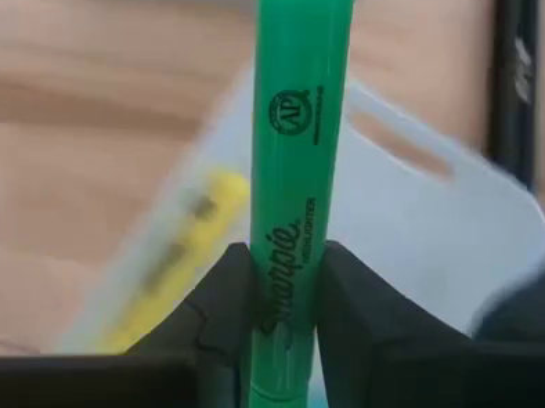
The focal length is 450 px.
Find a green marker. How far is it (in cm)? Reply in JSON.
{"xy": [305, 13], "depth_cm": 7.5}
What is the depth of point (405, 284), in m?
0.248
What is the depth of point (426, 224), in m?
0.256
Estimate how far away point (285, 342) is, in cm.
9.7
